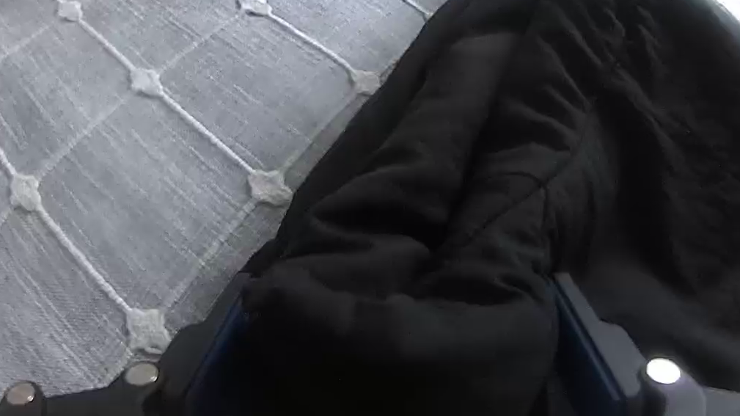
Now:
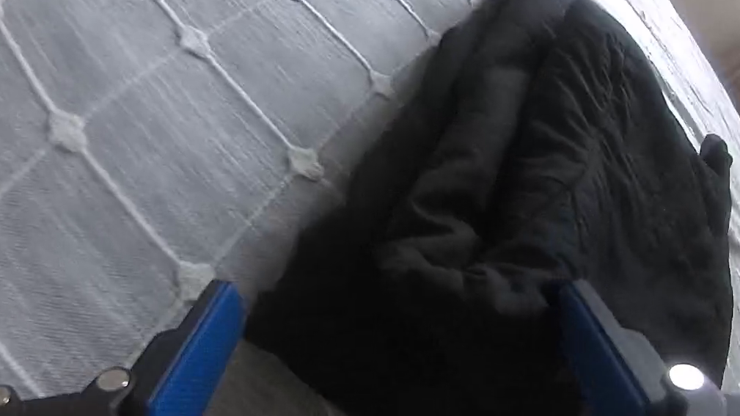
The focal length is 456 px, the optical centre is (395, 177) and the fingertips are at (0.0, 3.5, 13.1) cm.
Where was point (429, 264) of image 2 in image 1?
[320, 288]
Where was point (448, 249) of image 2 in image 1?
[359, 269]
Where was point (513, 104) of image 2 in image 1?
[490, 77]
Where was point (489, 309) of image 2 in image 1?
[392, 343]
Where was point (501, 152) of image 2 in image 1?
[467, 143]
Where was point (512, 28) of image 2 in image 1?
out of view
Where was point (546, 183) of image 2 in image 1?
[511, 181]
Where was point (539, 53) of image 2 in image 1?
[530, 8]
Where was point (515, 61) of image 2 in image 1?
[500, 22]
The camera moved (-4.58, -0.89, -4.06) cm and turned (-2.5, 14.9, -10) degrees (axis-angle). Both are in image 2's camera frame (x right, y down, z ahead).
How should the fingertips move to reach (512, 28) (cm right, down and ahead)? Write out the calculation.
Same point in image 1: out of view, so can't triangulate
Depth ≈ 22.1 cm
Right of the camera ≈ 6.0 cm
Down from the camera ≈ -7.7 cm
Offset = (right, down, depth) - fingertips = (6.0, -7.7, 22.1) - (0.0, 3.5, 13.1) = (6.0, -11.2, 9.0) cm
Between the fingers? no
